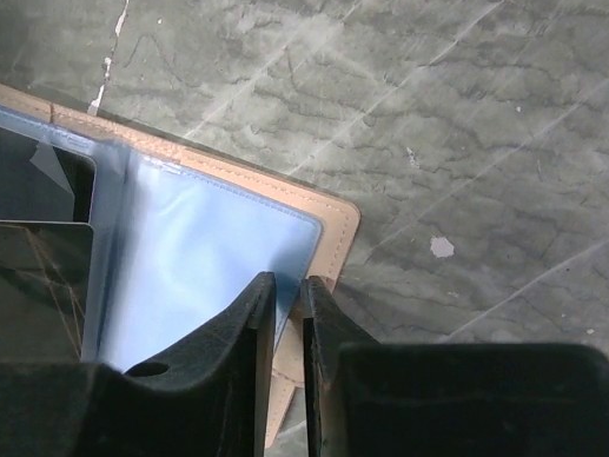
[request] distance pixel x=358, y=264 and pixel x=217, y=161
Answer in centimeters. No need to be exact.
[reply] The distance is about 6 cm.
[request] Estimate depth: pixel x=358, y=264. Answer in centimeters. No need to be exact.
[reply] Close to 15 cm.
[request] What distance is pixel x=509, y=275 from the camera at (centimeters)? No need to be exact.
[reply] Estimated at 14 cm.
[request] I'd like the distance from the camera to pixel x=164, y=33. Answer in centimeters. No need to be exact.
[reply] It's about 13 cm away.
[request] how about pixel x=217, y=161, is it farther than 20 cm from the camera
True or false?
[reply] False
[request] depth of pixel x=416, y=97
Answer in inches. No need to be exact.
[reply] The camera is 5 in from pixel x=416, y=97.
